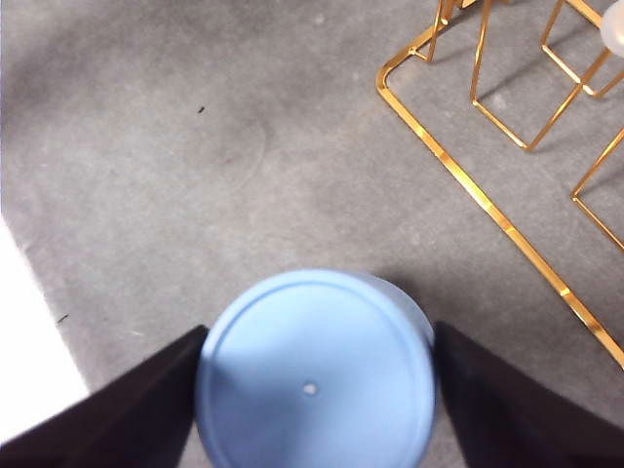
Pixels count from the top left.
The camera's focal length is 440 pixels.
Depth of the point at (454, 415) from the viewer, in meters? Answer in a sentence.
Relative to the camera, the point at (454, 415) sits at a depth of 0.105 meters.
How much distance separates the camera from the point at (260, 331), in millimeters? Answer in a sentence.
Measured from the camera, the point at (260, 331) is 110 millimeters away.
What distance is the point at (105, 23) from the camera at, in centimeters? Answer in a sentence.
The camera is separated from the point at (105, 23) by 32.4 centimeters.
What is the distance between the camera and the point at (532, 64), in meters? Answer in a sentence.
The range from the camera to the point at (532, 64) is 0.267 meters.
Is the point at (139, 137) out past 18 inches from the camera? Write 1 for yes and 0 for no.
0
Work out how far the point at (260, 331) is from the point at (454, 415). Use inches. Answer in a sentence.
The Euclidean distance from the point at (260, 331) to the point at (454, 415) measures 2.0 inches.
